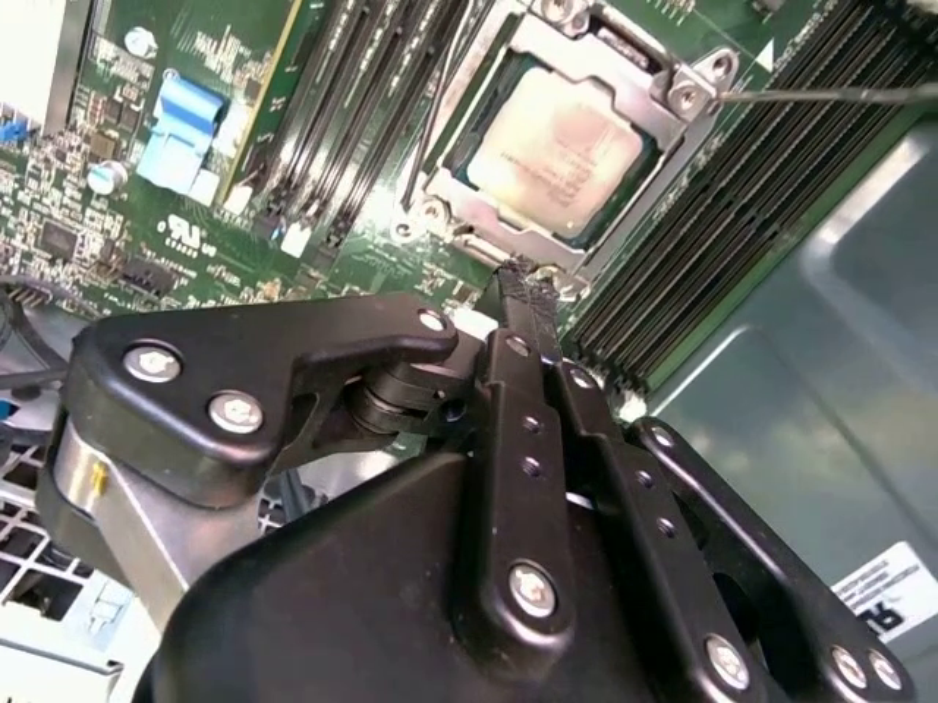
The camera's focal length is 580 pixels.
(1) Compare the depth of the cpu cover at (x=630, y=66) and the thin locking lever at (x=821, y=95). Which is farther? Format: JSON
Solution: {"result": "cpu cover"}
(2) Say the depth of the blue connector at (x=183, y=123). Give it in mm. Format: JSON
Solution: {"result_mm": 177}
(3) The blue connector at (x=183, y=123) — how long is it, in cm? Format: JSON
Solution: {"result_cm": 3.3}
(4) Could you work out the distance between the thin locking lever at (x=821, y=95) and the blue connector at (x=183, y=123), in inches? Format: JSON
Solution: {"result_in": 6.9}
